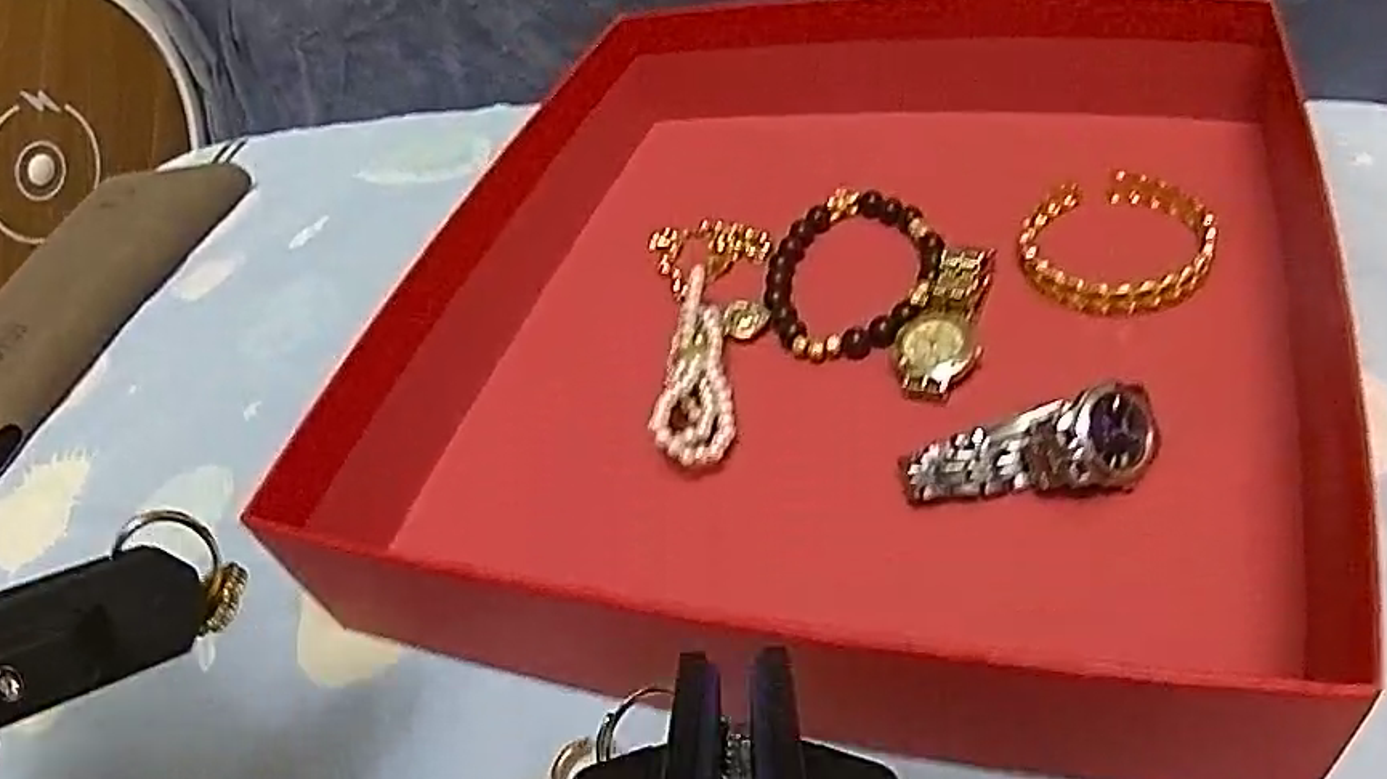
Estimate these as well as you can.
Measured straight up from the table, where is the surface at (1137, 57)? Roughly 2.1cm.
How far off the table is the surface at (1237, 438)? Roughly 0.0cm.
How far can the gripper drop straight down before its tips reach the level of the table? Roughly 7.3cm.
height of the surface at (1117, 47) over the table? Roughly 2.5cm.
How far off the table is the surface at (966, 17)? Roughly 3.6cm.
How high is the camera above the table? Roughly 19.0cm.
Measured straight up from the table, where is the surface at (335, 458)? Roughly 3.4cm.
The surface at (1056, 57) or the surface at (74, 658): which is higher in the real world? The surface at (74, 658).
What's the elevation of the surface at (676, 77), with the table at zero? Roughly 1.8cm.
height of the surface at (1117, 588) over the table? Roughly 0.0cm.
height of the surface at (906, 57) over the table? Roughly 2.1cm.
